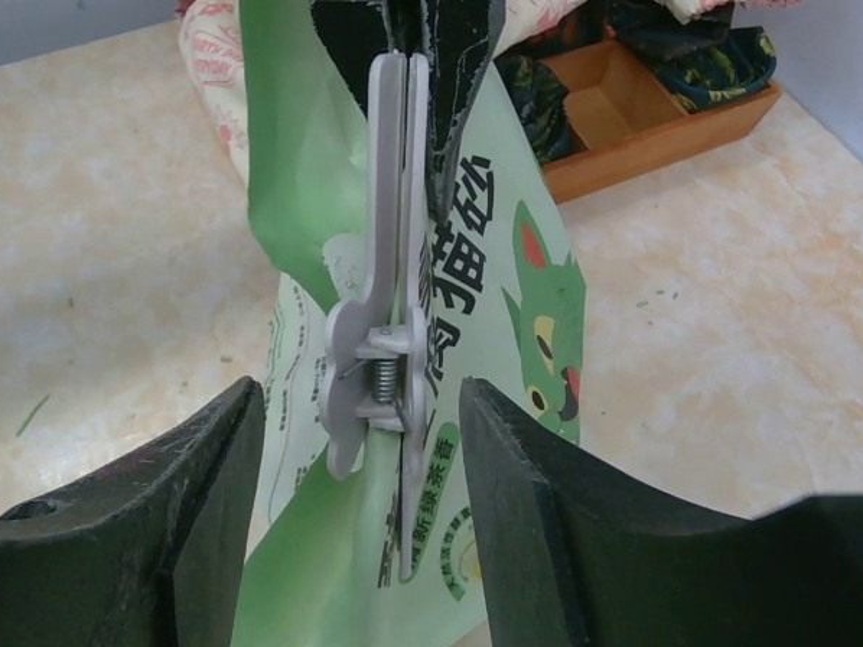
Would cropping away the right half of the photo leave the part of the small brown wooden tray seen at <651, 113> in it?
No
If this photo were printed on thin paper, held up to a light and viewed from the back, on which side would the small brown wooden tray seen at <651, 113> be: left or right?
Left
